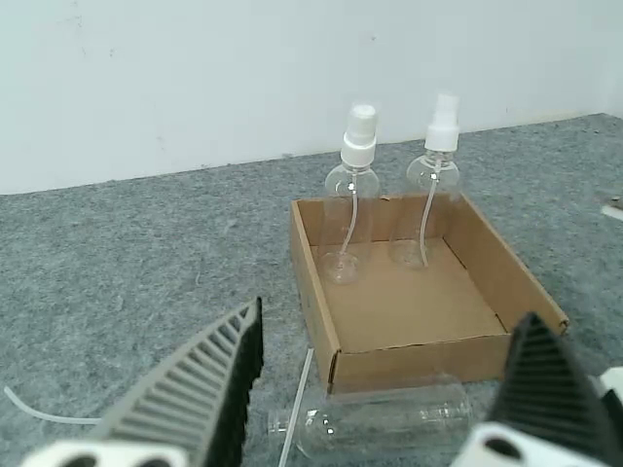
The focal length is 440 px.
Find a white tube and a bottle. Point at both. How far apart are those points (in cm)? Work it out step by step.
White tube: pixel (70, 420), depth ~ 28.1 cm
Bottle: pixel (351, 185), depth ~ 34.2 cm
Gap in the image plane ~ 24.4 cm
Depth gap = 34.2 - 28.1 = 6.1 cm
Distance = sqrt(gap in the image plane**2 + depth gap**2) = sqrt(24.4**2 + 6.1**2) = 25.2 cm
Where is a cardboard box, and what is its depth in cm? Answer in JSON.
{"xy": [392, 328], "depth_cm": 36.0}
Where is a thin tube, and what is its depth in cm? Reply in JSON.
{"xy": [310, 350], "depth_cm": 33.1}
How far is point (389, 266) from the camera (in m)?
0.41
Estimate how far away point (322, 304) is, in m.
0.30
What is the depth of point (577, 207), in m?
0.51
